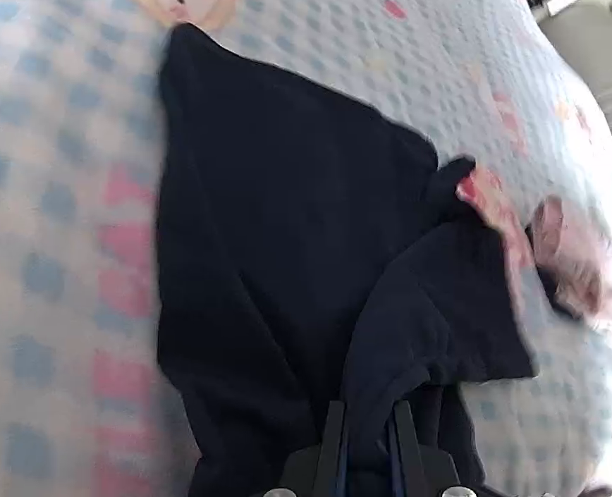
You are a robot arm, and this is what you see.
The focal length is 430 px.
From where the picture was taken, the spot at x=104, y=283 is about 0.143 m away.
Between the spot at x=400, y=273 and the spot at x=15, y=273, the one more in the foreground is the spot at x=15, y=273.
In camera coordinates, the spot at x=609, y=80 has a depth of 0.928 m.
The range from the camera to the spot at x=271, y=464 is 0.144 m.
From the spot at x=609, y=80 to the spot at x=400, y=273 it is 1.158 m.
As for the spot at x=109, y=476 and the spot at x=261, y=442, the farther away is the spot at x=261, y=442.
